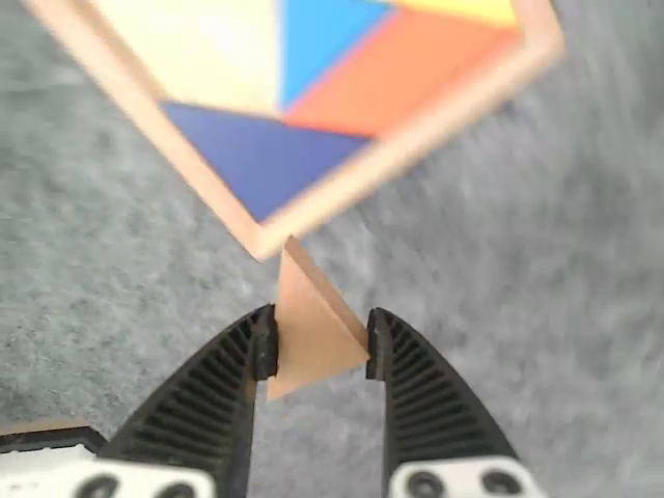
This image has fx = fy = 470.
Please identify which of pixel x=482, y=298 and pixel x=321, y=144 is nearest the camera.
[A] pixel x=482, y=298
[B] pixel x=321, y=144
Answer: [B] pixel x=321, y=144
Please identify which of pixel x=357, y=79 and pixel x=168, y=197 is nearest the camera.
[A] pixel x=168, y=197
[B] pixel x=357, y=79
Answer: [B] pixel x=357, y=79
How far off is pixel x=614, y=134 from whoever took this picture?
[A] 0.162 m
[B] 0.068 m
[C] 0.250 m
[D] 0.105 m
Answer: [A] 0.162 m
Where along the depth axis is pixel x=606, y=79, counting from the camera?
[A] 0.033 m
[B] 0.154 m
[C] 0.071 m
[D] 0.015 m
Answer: [B] 0.154 m
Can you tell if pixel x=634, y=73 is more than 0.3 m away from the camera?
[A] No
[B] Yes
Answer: [A] No
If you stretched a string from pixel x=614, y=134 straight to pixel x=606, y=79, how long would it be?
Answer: 0.019 m.
